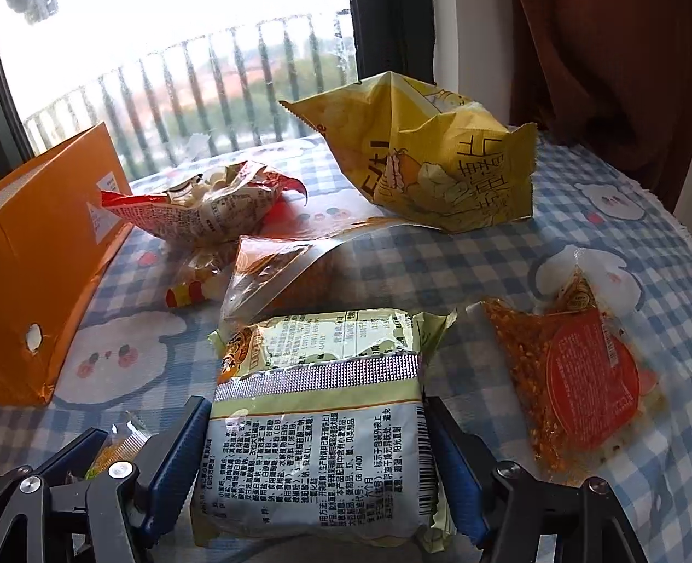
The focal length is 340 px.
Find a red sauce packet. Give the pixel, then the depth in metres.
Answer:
(573, 383), 0.118 metres

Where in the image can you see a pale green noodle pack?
(317, 421)

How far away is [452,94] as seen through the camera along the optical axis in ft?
0.59

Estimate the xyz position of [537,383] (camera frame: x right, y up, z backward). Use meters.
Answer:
(0.084, -0.041, -0.124)

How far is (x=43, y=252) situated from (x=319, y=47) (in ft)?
6.11

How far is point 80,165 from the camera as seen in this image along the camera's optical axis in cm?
19.3

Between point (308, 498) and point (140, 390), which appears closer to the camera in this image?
point (308, 498)

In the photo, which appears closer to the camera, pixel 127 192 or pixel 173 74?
pixel 127 192

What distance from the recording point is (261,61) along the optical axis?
4.962 feet

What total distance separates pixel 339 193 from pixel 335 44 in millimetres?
1740

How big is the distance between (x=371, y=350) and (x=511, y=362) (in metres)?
0.08

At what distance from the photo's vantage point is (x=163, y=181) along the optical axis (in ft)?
1.20

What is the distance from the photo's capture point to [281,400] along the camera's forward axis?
9.5cm

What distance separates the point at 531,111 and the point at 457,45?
15.3 cm

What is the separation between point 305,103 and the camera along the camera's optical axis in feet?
0.60

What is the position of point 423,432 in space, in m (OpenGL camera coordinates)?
(0.022, -0.040, -0.083)

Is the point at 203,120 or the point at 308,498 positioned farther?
the point at 203,120

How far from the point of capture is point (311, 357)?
10.4cm

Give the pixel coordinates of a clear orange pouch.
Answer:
(295, 273)

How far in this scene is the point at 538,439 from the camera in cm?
11.5
